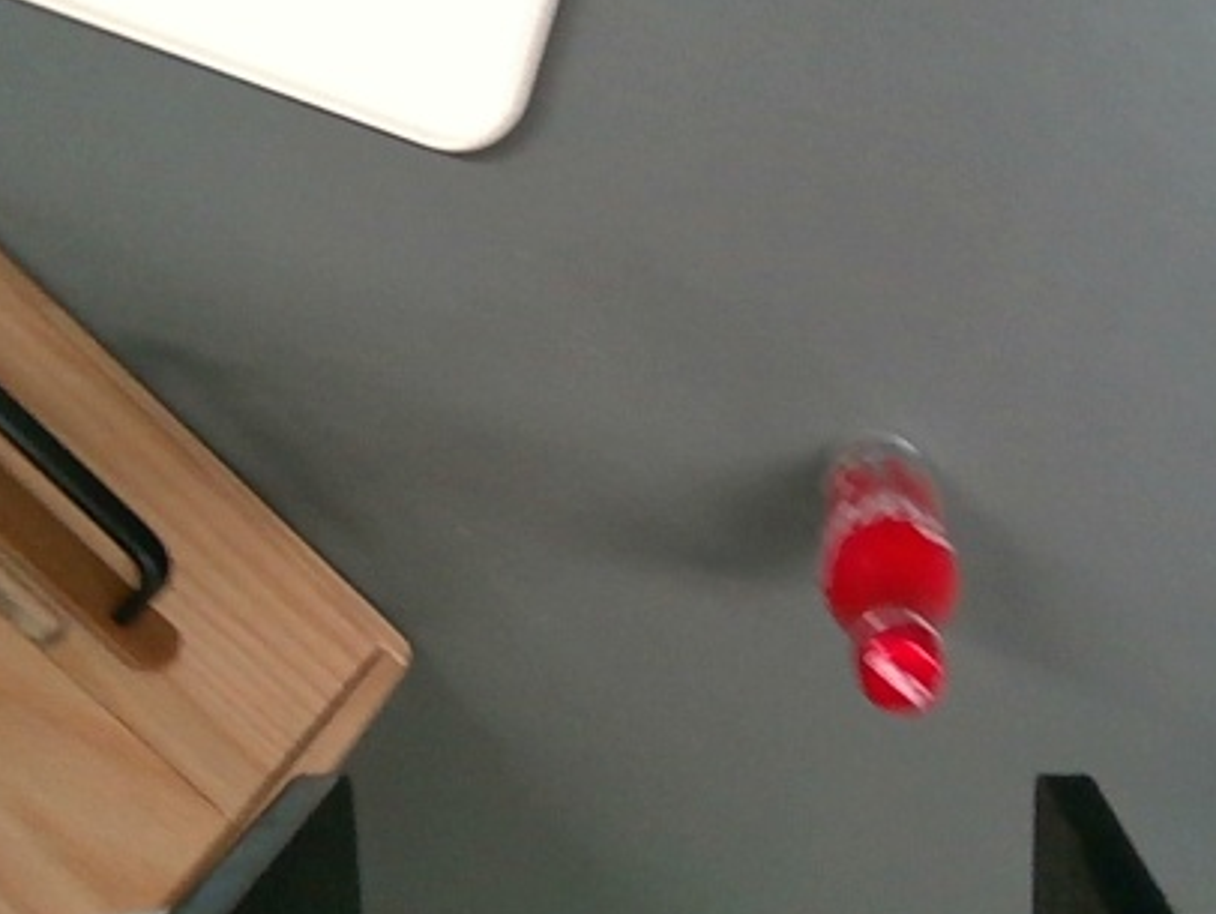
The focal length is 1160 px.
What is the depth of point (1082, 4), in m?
0.499
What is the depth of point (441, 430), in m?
0.562
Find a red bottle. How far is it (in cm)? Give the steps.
Pixel: (891, 567)
Edges: (822, 575), (956, 575)
Size in the image = 956 - 822 = 134 px
Real size ≈ 5.1 cm
Distance = focal length * real size / size in the image = 1160 * 5.1 / 134 = 44.1 cm
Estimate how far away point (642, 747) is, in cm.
60.3
